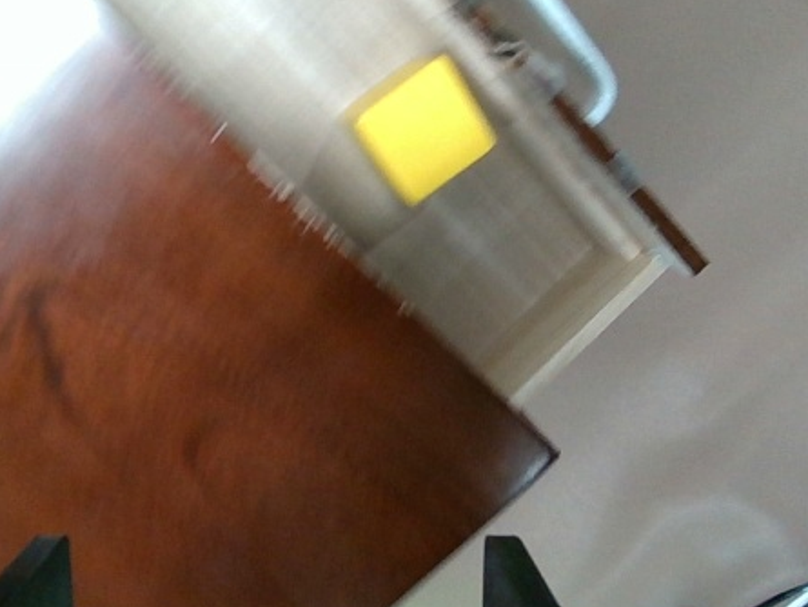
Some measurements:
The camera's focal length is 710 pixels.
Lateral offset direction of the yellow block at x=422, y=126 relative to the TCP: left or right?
The answer is right.
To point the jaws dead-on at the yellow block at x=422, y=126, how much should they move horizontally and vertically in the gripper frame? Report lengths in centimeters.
It's 6 centimeters right and 12 centimeters up.
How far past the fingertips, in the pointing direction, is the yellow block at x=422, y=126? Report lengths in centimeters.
The yellow block at x=422, y=126: 19 centimeters.
